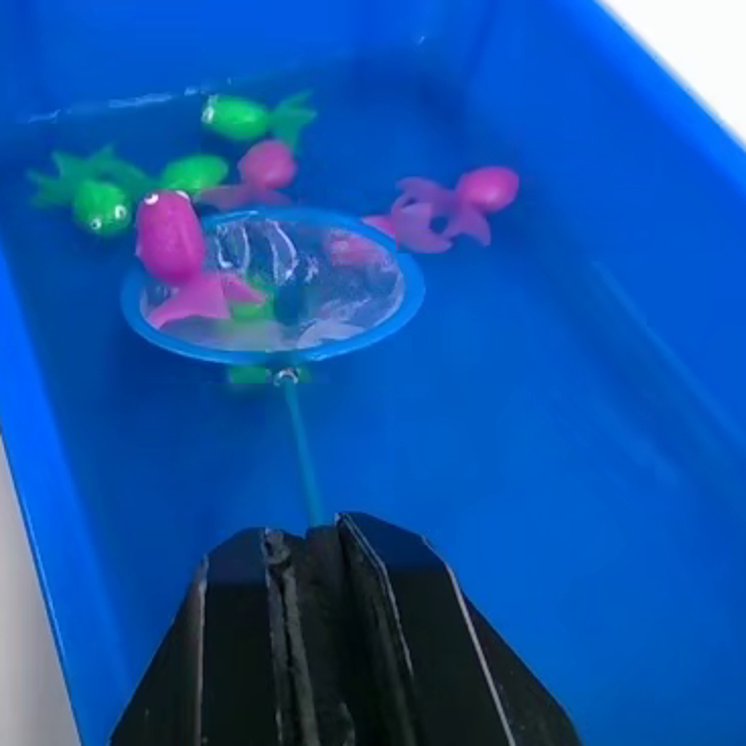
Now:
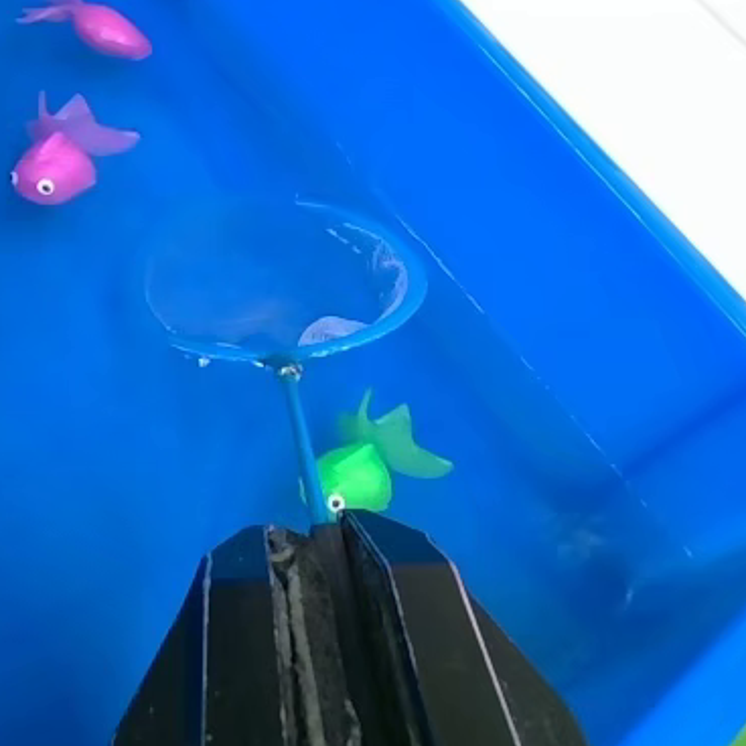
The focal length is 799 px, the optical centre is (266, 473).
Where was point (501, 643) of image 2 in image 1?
on the gripper
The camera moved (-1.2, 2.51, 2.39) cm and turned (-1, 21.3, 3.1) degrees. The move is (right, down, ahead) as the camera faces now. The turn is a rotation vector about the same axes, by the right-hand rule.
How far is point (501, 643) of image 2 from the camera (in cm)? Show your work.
Same point in image 1: it moves with the camera, so can't triangulate
Estimated depth ≈ 6.7 cm
